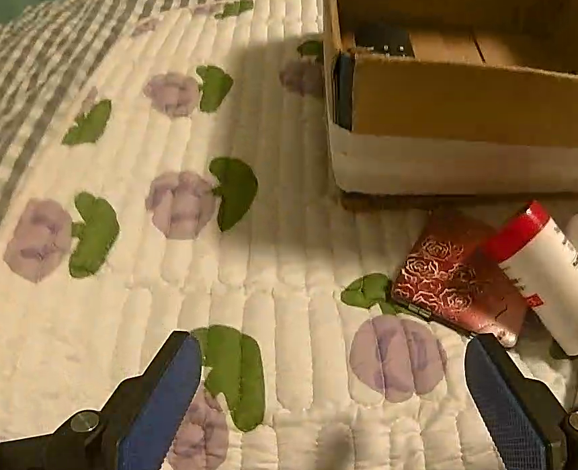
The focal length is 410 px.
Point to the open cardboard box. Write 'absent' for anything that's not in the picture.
[515, 104]
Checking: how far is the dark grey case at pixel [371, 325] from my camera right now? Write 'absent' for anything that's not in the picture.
absent
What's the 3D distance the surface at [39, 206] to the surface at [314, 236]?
approx. 0.147 meters
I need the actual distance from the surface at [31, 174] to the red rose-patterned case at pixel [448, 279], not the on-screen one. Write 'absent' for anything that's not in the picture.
approx. 0.234 meters
